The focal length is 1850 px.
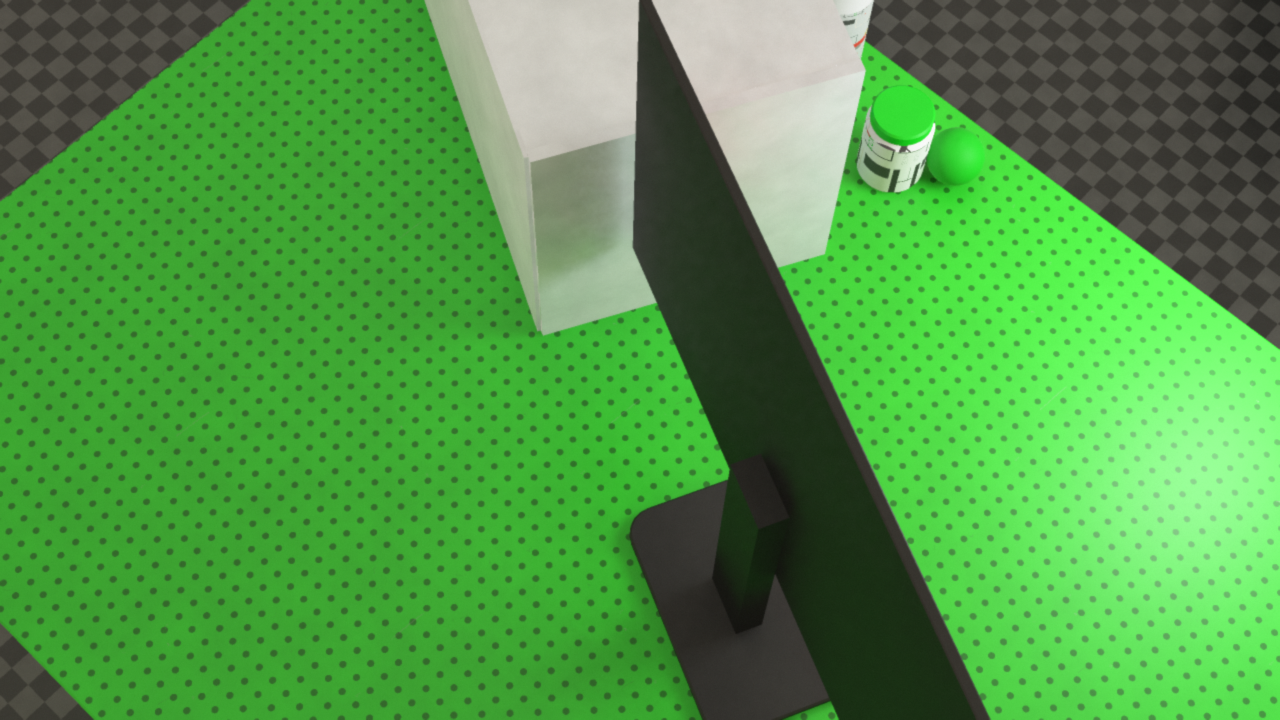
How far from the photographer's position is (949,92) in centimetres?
285.3

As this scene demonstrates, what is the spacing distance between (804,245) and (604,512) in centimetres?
32.1

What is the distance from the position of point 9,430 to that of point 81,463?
0.252ft

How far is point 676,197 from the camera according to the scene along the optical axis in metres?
1.394

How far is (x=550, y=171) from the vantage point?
148.8 cm

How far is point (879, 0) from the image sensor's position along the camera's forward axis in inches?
115.11

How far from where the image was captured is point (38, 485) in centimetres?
167.8

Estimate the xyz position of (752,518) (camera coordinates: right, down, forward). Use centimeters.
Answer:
(8.4, 11.8, 138.3)

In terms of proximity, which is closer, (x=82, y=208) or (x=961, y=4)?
(x=82, y=208)

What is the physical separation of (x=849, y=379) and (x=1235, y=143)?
134.4 cm

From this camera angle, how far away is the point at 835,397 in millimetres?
1171

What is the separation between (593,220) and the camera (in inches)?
62.32

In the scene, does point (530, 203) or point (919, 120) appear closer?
point (530, 203)

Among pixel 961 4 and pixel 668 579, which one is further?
pixel 961 4

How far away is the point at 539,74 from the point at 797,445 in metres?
0.408

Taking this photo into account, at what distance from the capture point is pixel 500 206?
5.759ft

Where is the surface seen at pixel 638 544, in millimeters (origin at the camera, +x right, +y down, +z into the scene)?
(-1, 164, 1653)

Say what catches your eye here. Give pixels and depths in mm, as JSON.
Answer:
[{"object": "jar", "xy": [896, 138], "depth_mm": 1732}, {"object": "monitor", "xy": [787, 474], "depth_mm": 1345}]
